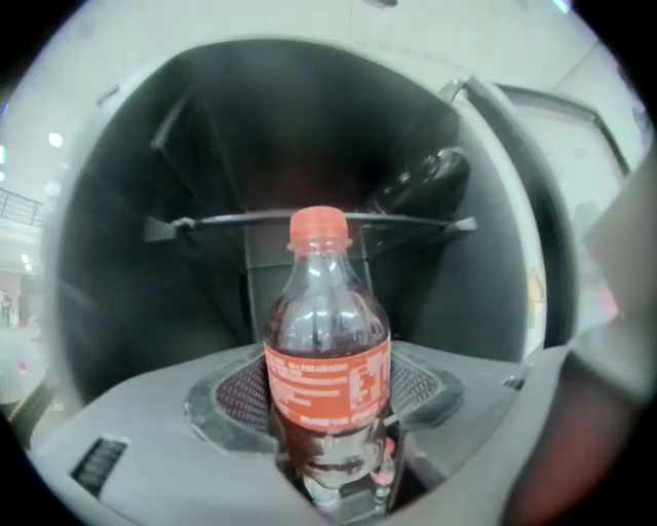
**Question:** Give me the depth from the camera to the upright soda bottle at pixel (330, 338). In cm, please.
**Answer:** 7.1 centimeters.

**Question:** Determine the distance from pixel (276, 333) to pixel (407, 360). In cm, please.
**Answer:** Around 7.7 centimeters.

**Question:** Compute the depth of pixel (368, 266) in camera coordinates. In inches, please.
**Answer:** 14.7 inches, roughly.

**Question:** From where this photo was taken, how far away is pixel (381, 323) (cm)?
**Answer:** It's 8.3 centimeters away.

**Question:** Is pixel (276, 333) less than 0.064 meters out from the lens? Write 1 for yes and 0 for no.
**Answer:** 0

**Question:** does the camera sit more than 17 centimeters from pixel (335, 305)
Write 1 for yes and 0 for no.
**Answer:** 0

